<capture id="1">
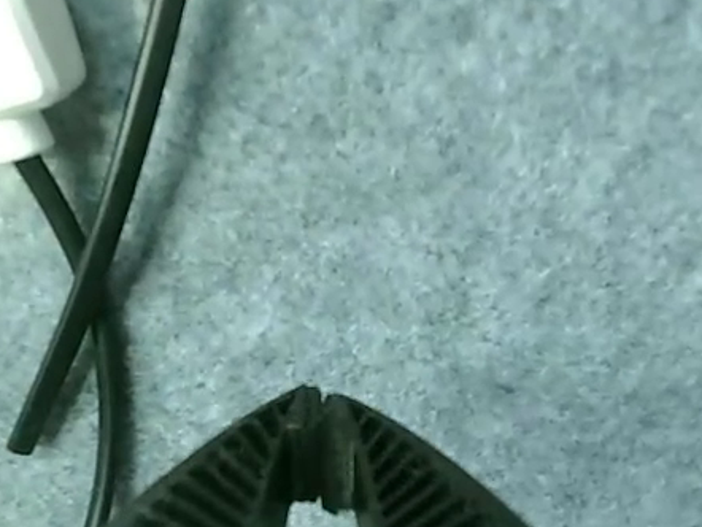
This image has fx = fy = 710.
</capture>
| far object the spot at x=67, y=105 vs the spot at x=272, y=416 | The spot at x=67, y=105 |
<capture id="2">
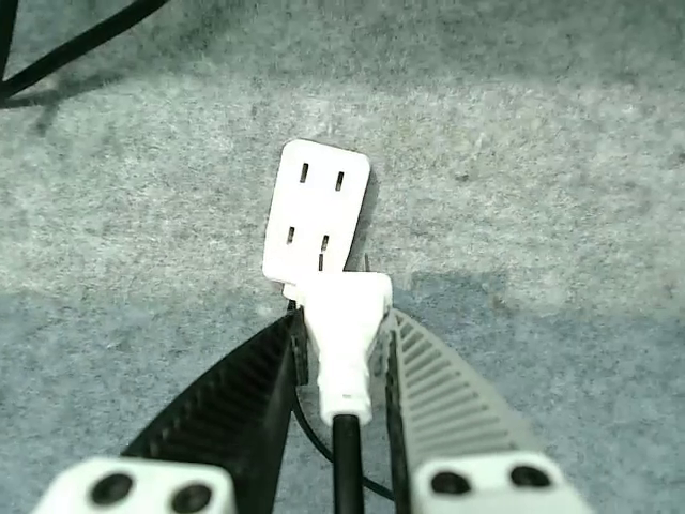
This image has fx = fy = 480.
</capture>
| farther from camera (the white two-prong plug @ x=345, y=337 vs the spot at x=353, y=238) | The spot at x=353, y=238 |
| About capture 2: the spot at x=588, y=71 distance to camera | 6.7 inches |
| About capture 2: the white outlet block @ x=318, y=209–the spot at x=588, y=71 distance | 4.2 inches |
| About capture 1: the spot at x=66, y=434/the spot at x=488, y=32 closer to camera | The spot at x=488, y=32 |
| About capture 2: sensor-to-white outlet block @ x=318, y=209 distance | 7.0 inches |
